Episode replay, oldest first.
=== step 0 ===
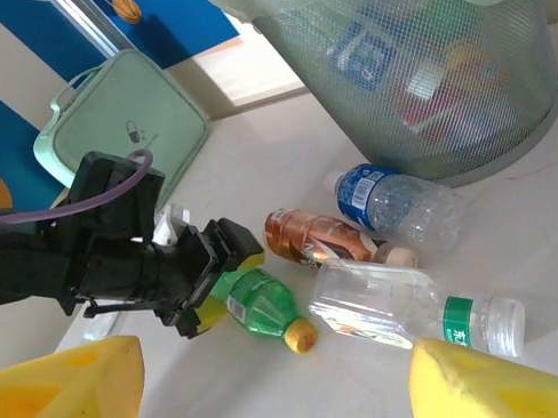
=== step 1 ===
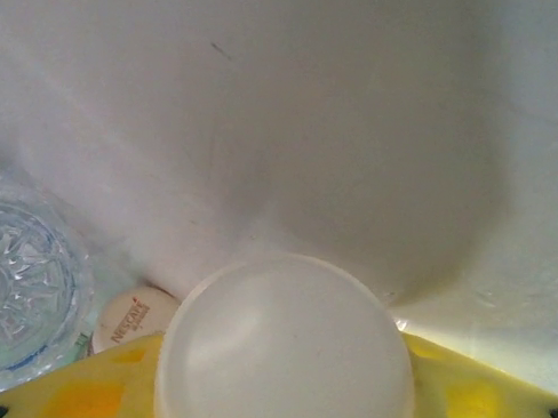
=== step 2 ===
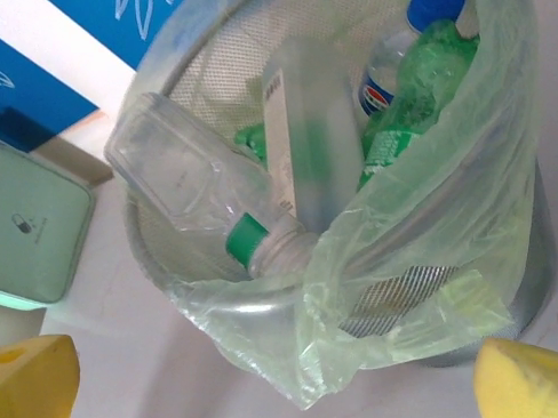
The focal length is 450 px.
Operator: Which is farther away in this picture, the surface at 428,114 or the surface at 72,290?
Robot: surface at 72,290
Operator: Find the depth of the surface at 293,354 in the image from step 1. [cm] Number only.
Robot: 6.5
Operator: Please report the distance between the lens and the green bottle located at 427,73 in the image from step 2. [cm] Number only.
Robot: 24.8
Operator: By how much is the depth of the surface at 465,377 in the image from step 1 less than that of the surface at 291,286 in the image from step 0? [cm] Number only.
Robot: 43.6
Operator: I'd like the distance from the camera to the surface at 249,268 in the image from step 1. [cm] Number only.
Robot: 7.4
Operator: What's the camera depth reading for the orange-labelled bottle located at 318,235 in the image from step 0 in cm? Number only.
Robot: 45.4
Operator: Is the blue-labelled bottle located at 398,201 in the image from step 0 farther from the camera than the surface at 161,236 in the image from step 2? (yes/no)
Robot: Yes
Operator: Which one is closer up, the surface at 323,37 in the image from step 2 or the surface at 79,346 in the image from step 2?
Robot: surface at 323,37 in the image from step 2
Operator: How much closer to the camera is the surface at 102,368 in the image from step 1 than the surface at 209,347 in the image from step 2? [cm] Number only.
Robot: 50.7
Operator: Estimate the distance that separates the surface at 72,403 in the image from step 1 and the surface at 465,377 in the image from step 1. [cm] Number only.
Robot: 6.1
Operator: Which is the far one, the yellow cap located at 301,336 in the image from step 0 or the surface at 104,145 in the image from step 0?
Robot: surface at 104,145 in the image from step 0
